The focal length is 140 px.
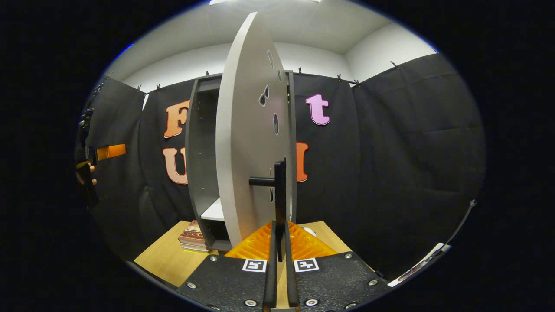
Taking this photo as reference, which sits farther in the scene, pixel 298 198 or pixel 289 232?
pixel 298 198

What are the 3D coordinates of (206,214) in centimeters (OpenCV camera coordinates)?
(-13.7, 11.8, 21.8)

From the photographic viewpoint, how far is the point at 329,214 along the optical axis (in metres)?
0.491

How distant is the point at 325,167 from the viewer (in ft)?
1.599

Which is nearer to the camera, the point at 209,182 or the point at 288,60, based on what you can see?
the point at 209,182

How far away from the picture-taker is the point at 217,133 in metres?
0.092

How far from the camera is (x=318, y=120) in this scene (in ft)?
1.573

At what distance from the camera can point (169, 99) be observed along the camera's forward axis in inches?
19.46

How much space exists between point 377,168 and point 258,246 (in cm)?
50.4

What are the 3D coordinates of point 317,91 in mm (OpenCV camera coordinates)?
(155, -309, 477)

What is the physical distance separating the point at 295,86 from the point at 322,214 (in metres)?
0.577

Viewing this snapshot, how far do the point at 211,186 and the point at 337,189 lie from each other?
1.439ft

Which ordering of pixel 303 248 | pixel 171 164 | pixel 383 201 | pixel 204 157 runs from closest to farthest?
pixel 303 248
pixel 204 157
pixel 383 201
pixel 171 164

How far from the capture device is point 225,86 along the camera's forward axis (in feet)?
0.291

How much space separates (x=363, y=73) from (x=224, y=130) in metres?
1.056

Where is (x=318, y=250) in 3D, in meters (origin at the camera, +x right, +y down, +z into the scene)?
(0.027, 0.070, 0.072)

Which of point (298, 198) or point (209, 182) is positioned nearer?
point (209, 182)

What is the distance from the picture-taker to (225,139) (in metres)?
0.091

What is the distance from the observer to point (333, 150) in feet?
1.601

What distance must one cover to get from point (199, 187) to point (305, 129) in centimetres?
39.3

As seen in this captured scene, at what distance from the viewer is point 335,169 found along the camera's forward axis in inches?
19.30

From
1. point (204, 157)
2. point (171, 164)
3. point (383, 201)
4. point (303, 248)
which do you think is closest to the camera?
point (303, 248)

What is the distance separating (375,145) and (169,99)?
98.7 cm
